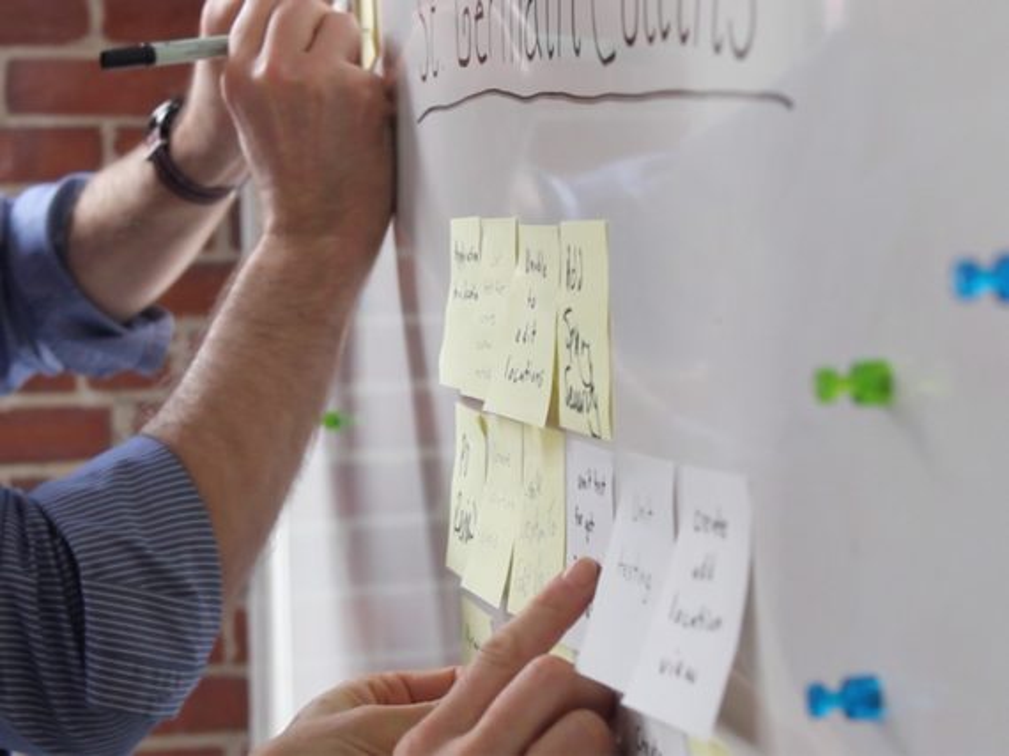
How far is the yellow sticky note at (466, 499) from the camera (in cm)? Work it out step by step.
Edge pixels: (470, 406), (459, 577)
Physical span: about 7.1 cm
Span in the image = sqrt((470 - 459)^2 + (577 - 406)^2) = 171 px
Focal length: about 2730 px
Depth = focal length * physical span / span in the image = 2730 * 7.1 / 171 = 113.4 cm
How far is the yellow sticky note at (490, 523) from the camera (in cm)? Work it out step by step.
Edge pixels: (511, 420), (483, 601)
Physical span: about 7.3 cm
Span in the image = sqrt((511 - 483)^2 + (601 - 420)^2) = 183 px
Depth = focal length * physical span / span in the image = 2730 * 7.3 / 183 = 108.9 cm
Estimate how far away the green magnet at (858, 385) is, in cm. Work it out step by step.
Edge pixels: (813, 382), (894, 382)
Physical span: about 2.5 cm
Span in the image = 894 - 813 = 81 px
Depth = focal length * physical span / span in the image = 2730 * 2.5 / 81 = 84.3 cm
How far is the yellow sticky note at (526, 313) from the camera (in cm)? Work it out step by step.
Edge pixels: (552, 224), (516, 421)
Physical span: about 7.6 cm
Span in the image = sqrt((552 - 516)^2 + (421 - 224)^2) = 200 px
Depth = focal length * physical span / span in the image = 2730 * 7.6 / 200 = 103.7 cm
